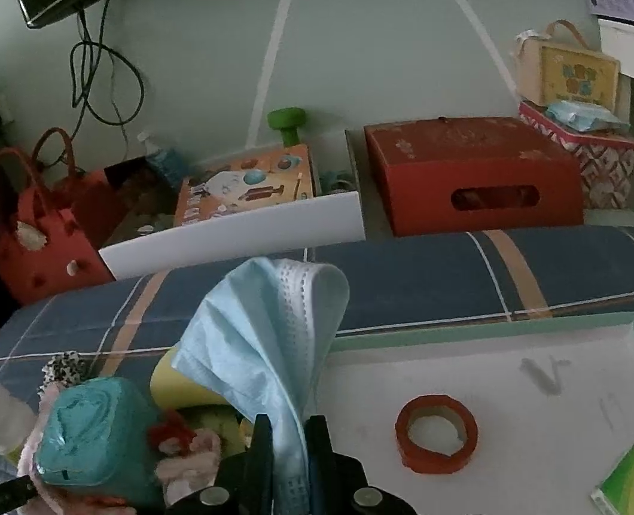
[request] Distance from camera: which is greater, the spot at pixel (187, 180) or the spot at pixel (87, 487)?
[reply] Of the two, the spot at pixel (187, 180) and the spot at pixel (87, 487), the farther is the spot at pixel (187, 180).
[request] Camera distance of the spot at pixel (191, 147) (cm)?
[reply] The spot at pixel (191, 147) has a depth from the camera of 74.1cm.
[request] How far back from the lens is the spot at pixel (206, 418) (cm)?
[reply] The spot at pixel (206, 418) lies at roughly 26.0cm from the camera.
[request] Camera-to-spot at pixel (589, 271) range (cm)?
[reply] The z-distance from the camera to the spot at pixel (589, 271) is 32.7cm.
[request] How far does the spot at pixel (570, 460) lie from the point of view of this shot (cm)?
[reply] The distance from the camera to the spot at pixel (570, 460) comes out to 18.0cm.
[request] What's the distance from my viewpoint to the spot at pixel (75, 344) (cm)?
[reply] The spot at pixel (75, 344) appears at a camera distance of 38.5cm.
